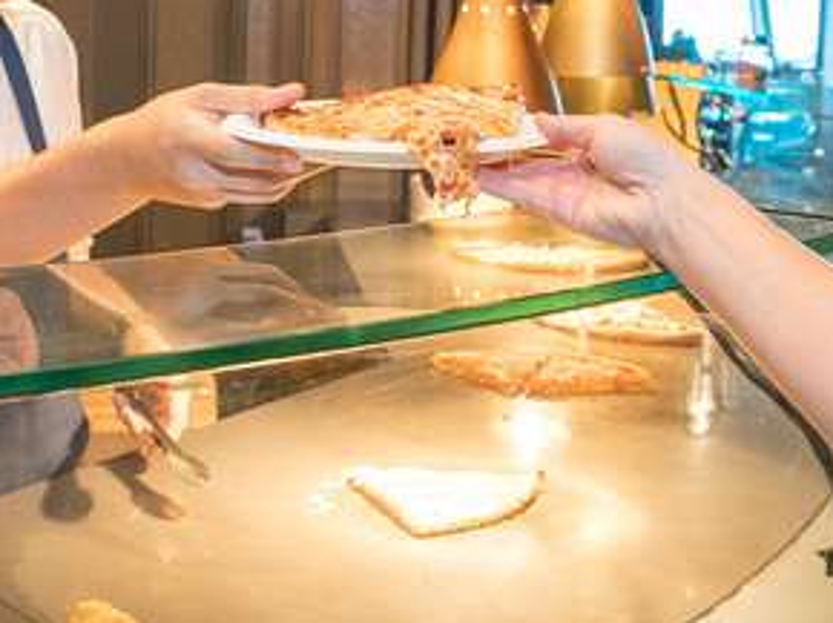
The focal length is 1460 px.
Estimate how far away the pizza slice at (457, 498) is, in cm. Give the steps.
Endpoints: (343, 483), (542, 488)
Actual span ≈ 21.0 cm
Span in pixels = √((542 − 343)² + (488 − 483)²) = 199 px
Distance = focal length × actual span / span in pixels = 1460 × 21.0 / 199 = 154.1 cm
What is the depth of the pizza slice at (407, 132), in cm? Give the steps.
Endpoints: (259, 130), (545, 143)
Actual span ≈ 26.4 cm
Span in pixels = √((545 − 259)² + (143 − 130)²) = 286 px
Distance = focal length × actual span / span in pixels = 1460 × 26.4 / 286 = 134.8 cm
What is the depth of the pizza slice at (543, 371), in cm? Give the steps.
Endpoints: (440, 371), (651, 378)
Actual span ≈ 27.1 cm
Span in pixels = √((651 − 440)² + (378 − 371)²) = 211 px
Distance = focal length × actual span / span in pixels = 1460 × 27.1 / 211 = 187.5 cm
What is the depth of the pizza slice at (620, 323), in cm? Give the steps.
Endpoints: (537, 320), (704, 331)
Actual span ≈ 23.3 cm
Span in pixels = √((704 − 537)² + (331 − 320)²) = 167 px
Distance = focal length × actual span / span in pixels = 1460 × 23.3 / 167 = 203.7 cm
